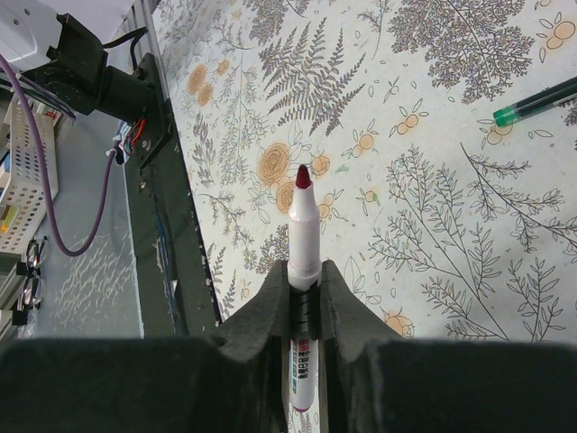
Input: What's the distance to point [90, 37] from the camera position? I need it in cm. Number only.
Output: 48.8
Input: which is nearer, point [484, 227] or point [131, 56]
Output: point [484, 227]
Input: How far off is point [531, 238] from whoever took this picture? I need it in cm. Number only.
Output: 19.7
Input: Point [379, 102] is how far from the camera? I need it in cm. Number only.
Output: 28.8
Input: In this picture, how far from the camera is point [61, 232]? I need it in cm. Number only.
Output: 72.1
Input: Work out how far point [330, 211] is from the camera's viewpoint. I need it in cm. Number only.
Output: 29.5
